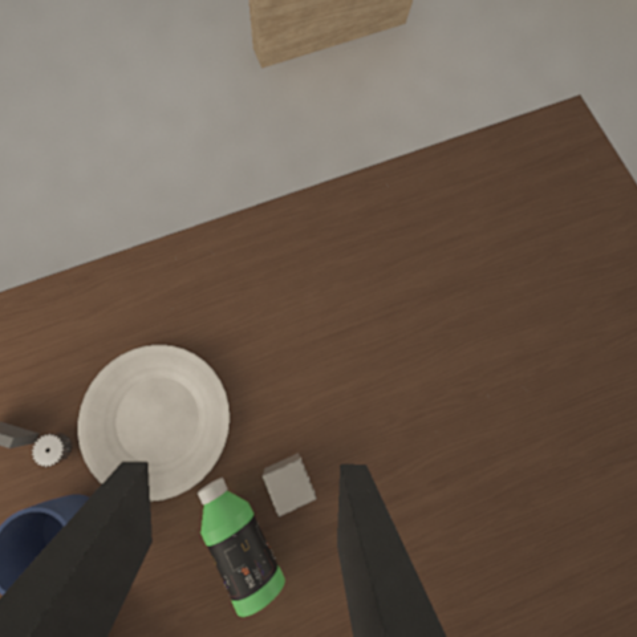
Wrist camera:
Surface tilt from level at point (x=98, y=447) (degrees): 18°
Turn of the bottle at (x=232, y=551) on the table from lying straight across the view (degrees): 60°
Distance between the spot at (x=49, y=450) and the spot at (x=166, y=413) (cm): 14.0 cm
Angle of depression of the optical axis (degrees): 77°
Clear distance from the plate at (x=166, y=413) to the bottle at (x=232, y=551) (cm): 0.9 cm
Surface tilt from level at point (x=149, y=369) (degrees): 22°
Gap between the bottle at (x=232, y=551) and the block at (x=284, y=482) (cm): 2.6 cm
